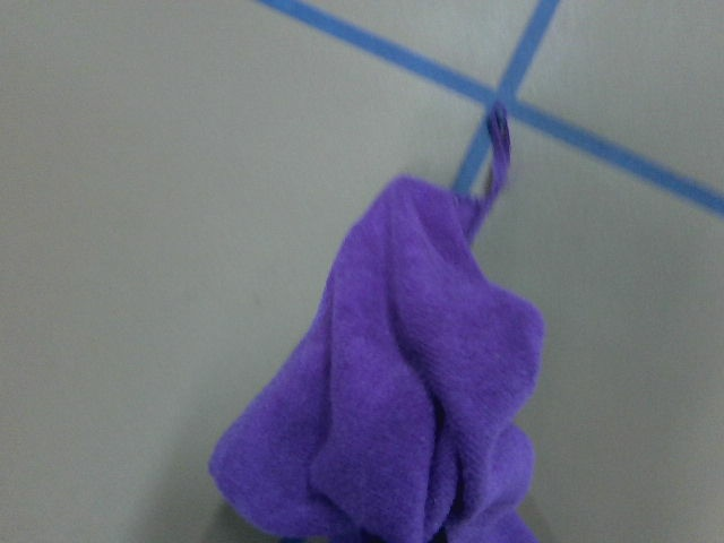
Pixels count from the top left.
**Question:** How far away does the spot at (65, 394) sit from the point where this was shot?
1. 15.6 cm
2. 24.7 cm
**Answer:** 2. 24.7 cm

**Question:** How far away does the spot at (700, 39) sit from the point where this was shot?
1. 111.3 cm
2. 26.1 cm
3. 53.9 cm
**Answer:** 2. 26.1 cm

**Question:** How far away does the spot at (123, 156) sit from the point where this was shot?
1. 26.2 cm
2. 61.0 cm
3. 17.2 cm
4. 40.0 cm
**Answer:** 1. 26.2 cm

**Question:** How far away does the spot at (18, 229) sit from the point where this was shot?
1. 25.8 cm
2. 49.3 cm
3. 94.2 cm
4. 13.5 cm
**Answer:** 1. 25.8 cm

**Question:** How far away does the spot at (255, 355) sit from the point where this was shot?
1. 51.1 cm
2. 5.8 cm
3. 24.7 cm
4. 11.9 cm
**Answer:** 3. 24.7 cm

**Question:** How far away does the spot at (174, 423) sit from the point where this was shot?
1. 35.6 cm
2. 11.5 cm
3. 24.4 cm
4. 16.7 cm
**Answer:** 3. 24.4 cm

